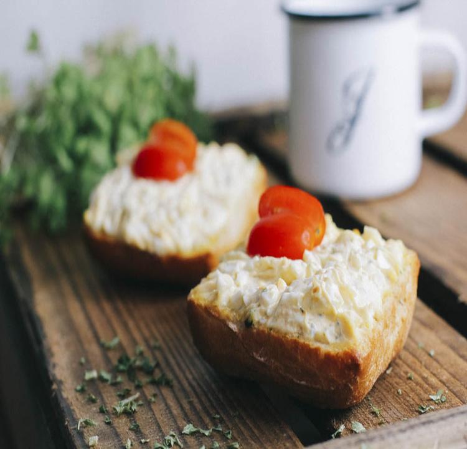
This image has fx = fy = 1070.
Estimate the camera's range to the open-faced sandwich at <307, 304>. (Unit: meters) 0.40 meters
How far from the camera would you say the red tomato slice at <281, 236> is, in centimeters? 43 centimeters
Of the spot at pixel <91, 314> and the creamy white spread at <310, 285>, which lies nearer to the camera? the creamy white spread at <310, 285>
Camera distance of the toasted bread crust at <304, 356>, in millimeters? 400 millimeters
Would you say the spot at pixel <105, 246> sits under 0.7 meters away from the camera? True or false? true
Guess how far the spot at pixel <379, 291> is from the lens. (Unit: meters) 0.42 meters
